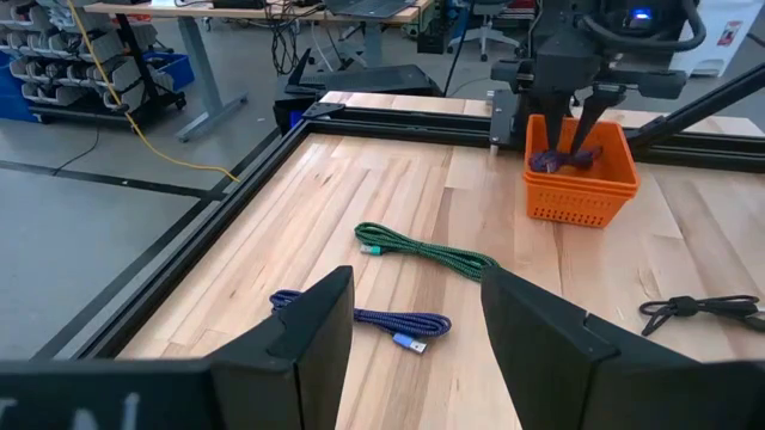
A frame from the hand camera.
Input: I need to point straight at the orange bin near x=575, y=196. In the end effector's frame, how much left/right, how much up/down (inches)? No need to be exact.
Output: It's 8 inches right and 3 inches down.
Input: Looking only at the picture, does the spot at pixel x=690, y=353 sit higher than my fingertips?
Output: No.
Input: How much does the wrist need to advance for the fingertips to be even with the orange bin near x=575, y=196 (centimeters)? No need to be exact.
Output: Around 32 centimeters to go.
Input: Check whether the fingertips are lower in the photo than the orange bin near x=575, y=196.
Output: Yes.
